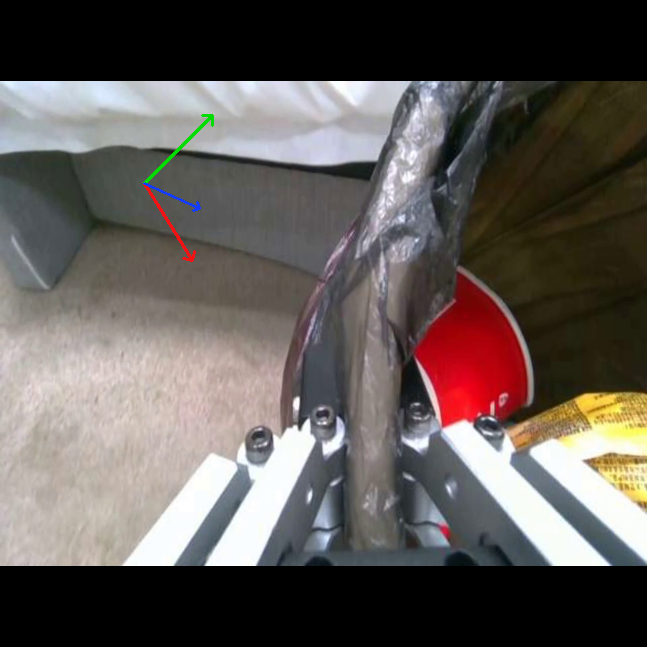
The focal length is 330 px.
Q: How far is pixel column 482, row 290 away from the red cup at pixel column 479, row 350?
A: 3.4 cm.
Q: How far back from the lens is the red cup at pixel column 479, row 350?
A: 23.2 cm.
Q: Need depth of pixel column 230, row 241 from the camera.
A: 60.1 cm.
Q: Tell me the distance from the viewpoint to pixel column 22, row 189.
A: 46.7 cm.
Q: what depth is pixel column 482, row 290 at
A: 23.9 cm.
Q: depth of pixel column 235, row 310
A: 54.8 cm.
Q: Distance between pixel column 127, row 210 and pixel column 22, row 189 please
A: 14.7 cm.
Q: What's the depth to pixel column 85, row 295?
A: 53.3 cm.
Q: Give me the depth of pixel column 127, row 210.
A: 59.1 cm.
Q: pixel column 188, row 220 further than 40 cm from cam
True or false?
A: True.
